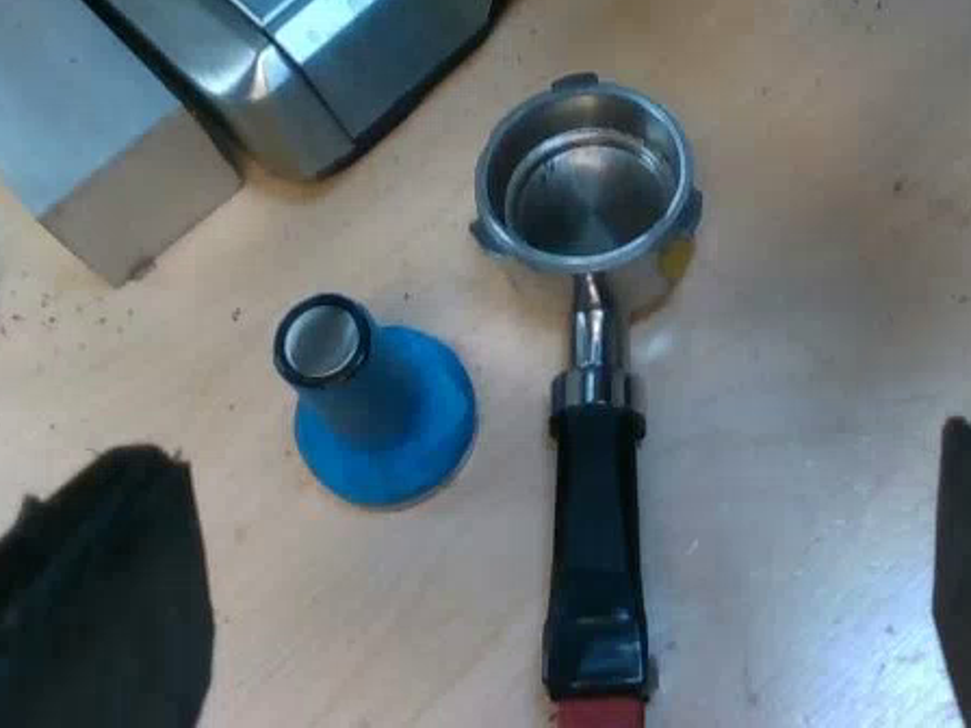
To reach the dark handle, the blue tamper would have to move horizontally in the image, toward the right.
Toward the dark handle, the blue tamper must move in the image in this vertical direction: down.
